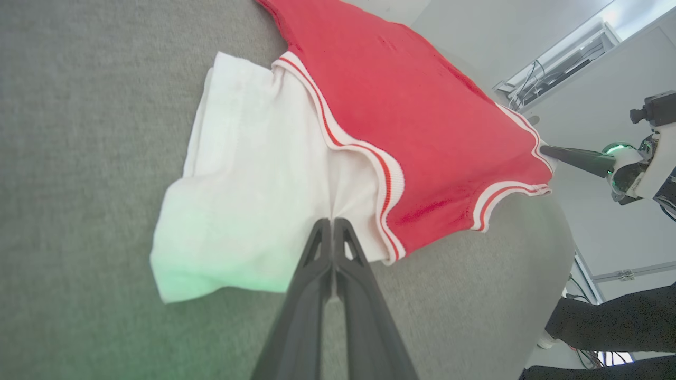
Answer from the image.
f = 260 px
Now determine: the spot at pixel 148,217 or the spot at pixel 199,72, which is farther from the camera?
1. the spot at pixel 148,217
2. the spot at pixel 199,72
=> 2
Distance of the spot at pixel 118,362 from the lens?
1. 100 millimetres
2. 490 millimetres
3. 170 millimetres
4. 289 millimetres
=> 1
Find the depth of the spot at pixel 141,133.
1. 53 millimetres
2. 88 millimetres
3. 147 millimetres
=> 3
For this image, is the spot at pixel 103,191 less than 60 millimetres away from the camera?
1. Yes
2. No
=> 2
Does the spot at pixel 495,301 sit beyond the 500 millimetres mark from the camera?
1. Yes
2. No
=> 2
